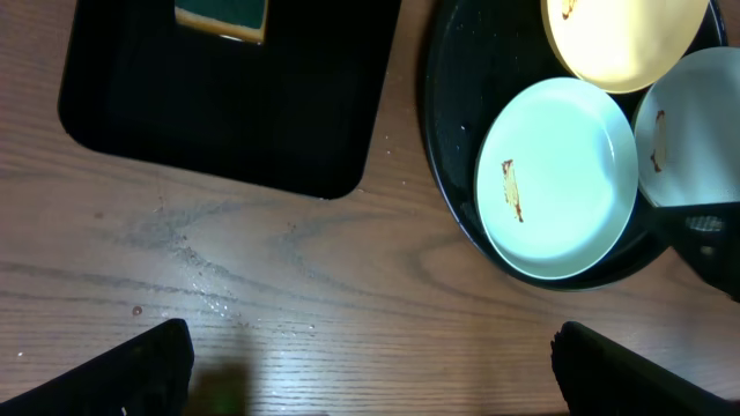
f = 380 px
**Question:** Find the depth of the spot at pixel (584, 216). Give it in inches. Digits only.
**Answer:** 14.8

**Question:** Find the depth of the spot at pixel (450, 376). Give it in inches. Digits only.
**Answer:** 14.0

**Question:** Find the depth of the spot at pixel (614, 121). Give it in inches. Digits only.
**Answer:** 14.3

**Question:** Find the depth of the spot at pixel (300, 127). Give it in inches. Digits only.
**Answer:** 11.4

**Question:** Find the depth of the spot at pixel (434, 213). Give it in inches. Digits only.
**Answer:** 13.1

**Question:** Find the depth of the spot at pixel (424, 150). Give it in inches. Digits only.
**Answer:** 12.7

